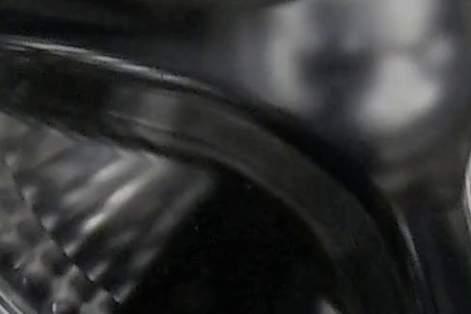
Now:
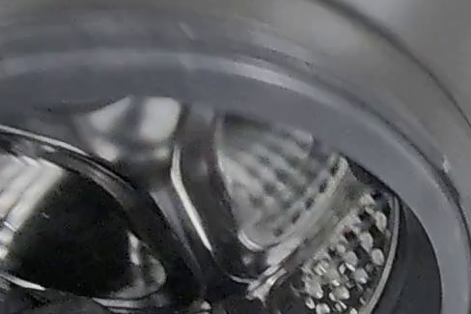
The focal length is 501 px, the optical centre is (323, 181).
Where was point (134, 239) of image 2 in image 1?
out of view
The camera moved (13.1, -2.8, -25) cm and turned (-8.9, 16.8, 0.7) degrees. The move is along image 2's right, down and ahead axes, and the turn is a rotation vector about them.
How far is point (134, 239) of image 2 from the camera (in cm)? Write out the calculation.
Same point in image 1: out of view, so can't triangulate
Depth ≈ 50.5 cm
